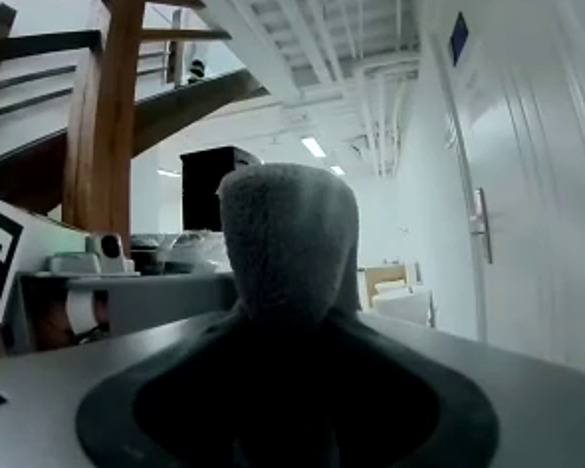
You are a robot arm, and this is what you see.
Relative to the camera, pixel <433, 135> sits at a depth of 2.08 m.
Subtracting the depth of the cloth at <288, 233> from that of pixel <280, 98> gives 2.70 m.
Along the camera's viewing axis, pixel <540, 147> is 0.67 m out.
Seen from the camera, pixel <558, 153> lies at a depth of 0.58 m.
